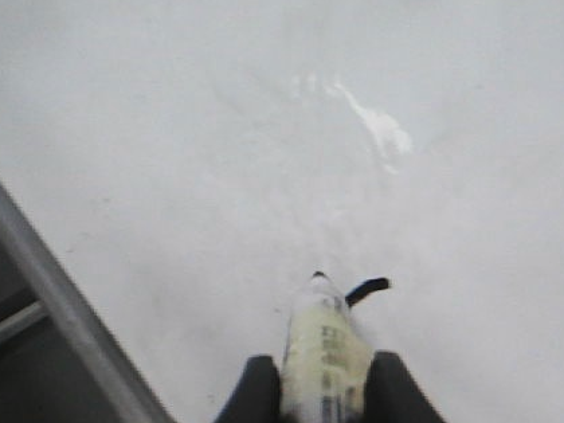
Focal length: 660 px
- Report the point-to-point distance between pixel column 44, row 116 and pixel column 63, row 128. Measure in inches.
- roughly 0.7 inches
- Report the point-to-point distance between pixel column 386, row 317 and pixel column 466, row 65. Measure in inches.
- roughly 3.4 inches
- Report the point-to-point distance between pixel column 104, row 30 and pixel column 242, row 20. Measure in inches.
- roughly 3.5 inches
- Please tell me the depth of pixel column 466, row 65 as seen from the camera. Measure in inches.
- I'd say 8.1 inches.
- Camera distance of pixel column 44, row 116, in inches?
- About 13.6 inches.
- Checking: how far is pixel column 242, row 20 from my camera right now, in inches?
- Around 10.6 inches.
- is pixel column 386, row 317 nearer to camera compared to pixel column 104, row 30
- Yes.
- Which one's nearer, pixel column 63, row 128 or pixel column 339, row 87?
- Pixel column 339, row 87 is nearer the lens.
